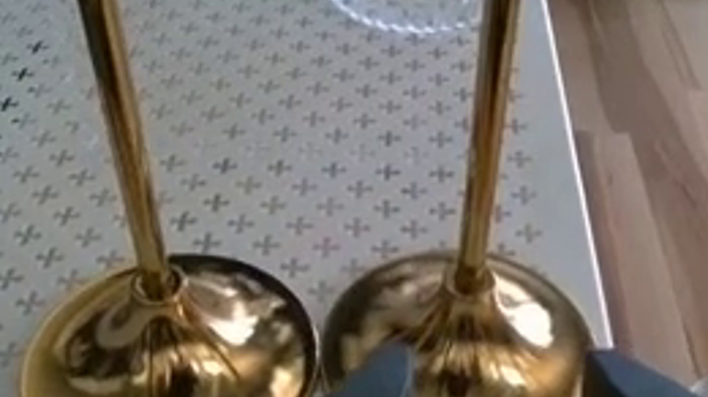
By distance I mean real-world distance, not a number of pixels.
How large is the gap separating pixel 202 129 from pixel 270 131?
0.021 meters

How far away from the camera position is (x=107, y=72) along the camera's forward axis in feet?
0.502

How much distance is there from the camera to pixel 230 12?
0.332 metres

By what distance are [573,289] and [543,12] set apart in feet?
0.459

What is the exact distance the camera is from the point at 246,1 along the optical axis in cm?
33.7

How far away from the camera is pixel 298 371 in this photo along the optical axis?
20.6 cm

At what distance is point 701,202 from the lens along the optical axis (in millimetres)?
484

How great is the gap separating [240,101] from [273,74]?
18 mm

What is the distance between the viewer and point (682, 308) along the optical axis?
427mm

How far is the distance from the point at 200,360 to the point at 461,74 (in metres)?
0.150

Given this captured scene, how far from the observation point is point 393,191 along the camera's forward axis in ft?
0.854

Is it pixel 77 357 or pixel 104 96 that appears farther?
pixel 77 357

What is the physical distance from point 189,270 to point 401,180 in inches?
2.82

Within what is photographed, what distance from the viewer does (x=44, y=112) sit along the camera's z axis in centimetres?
28.7

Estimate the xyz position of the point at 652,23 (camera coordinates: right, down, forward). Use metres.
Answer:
(0.214, -0.126, 0.621)

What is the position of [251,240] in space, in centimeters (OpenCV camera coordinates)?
(-2.7, 1.2, 24.6)

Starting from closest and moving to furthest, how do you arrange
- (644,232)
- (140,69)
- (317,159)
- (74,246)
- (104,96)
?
(104,96)
(74,246)
(317,159)
(140,69)
(644,232)

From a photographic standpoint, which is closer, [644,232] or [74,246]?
[74,246]

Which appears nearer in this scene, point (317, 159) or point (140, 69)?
point (317, 159)

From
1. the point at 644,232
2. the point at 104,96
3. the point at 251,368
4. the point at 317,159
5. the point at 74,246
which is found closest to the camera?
the point at 104,96

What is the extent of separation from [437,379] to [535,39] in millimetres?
168

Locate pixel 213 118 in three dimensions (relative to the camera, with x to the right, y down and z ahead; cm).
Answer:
(-4.4, -2.5, 28.8)

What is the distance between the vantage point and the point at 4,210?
0.254 m
